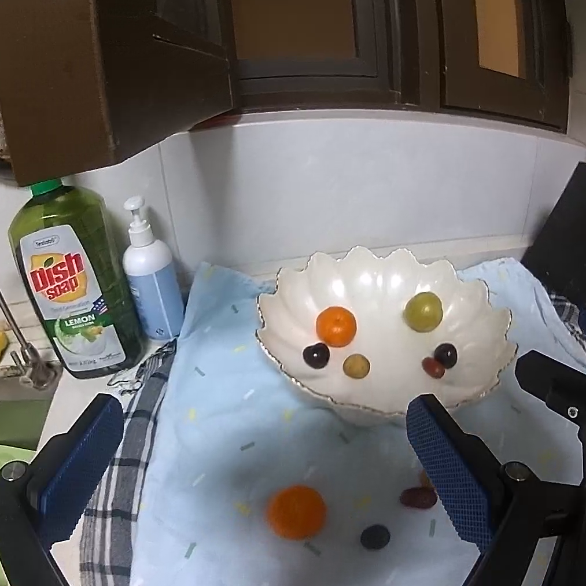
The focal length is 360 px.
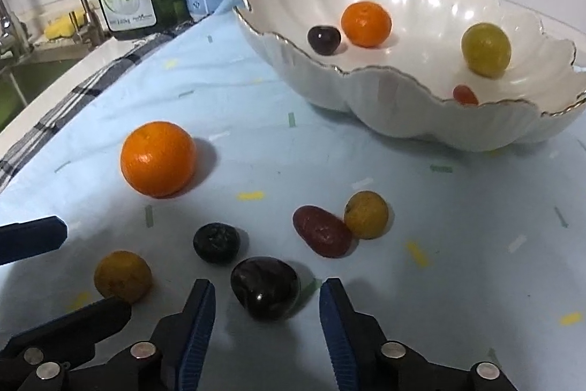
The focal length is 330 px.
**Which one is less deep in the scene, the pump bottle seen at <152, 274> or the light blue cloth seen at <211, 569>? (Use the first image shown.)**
Comparing the pump bottle seen at <152, 274> and the light blue cloth seen at <211, 569>, the smaller distance from the camera belongs to the light blue cloth.

